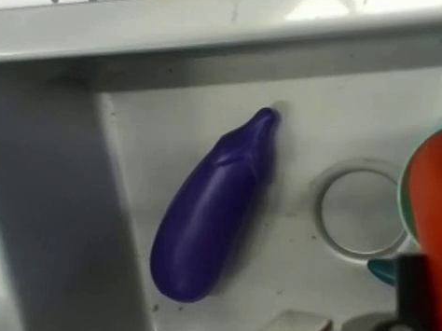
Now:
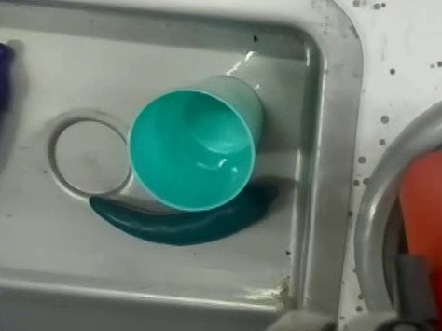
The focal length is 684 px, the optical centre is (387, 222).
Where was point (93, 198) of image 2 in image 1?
[372, 260]
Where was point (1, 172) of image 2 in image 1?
[266, 245]
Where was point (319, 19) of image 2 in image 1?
out of view
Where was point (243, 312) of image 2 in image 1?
out of view
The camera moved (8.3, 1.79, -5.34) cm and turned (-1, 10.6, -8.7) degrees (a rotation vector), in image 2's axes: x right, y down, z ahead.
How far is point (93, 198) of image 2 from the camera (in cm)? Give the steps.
In image 1: (372, 260)
Lens distortion: small
With the camera's turn undone = (372, 260) rotated by (1, -10.6, 8.7) degrees = (239, 236)
Disparity in x = 239 − 93 = 146 px
Pixels from centre = 239 − 387 = -148 px
Depth = (focal length × move right − pixels from centre × move ahead) ÷ disparity = (684 × 8.3 − (-148) × (-5.34)) ÷ 146 = (5677.2 − 790.32) ÷ 146 = 4886.88 ÷ 146 = 33.5 cm
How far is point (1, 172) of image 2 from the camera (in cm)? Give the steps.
In image 1: (266, 245)
Lens distortion: small
With the camera's turn undone = (266, 245) rotated by (1, -10.6, 8.7) degrees = (129, 204)
Disparity in x = 129 − 1 = 128 px
Pixels from centre = 129 − 387 = -258 px
Depth = (focal length × move right − pixels from centre × move ahead) ÷ disparity = (684 × 8.3 − (-258) × (-5.34)) ÷ 128 = (5677.2 − 1377.72) ÷ 128 = 4299.48 ÷ 128 = 33.6 cm
